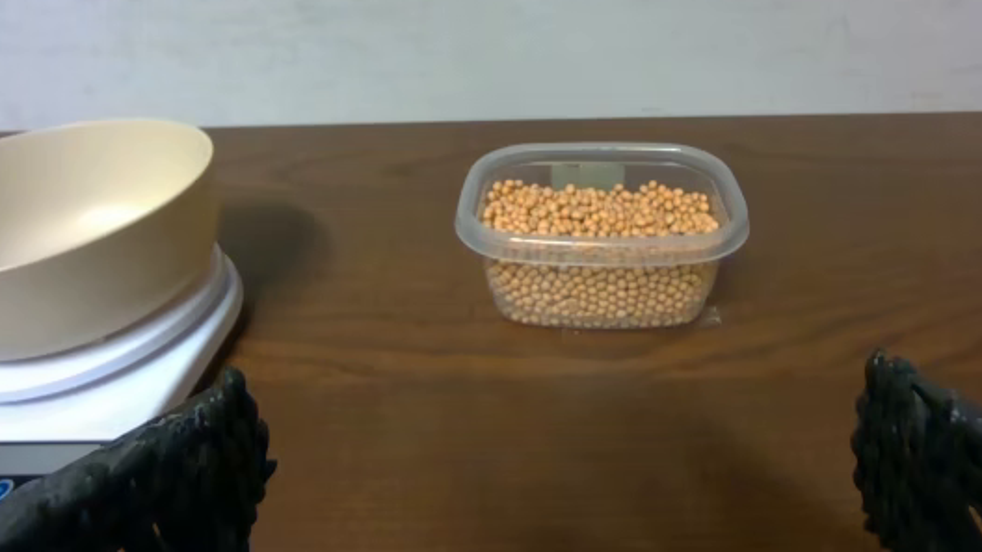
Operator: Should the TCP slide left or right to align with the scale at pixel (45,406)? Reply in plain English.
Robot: The answer is left.
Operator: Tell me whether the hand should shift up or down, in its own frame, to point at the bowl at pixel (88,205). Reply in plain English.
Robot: In the end effector's frame, pointing straight at the bowl at pixel (88,205) requires the gripper to move down.
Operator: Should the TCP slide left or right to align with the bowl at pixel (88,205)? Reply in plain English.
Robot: The answer is left.
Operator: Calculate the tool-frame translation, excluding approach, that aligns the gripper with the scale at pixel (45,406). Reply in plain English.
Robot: Shift 23.8 centimeters to the left and 12.9 centimeters down.
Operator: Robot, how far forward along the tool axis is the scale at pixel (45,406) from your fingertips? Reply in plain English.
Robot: 14.6 centimeters or so.
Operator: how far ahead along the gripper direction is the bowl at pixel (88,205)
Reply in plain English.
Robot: The bowl at pixel (88,205): 27.1 centimeters.
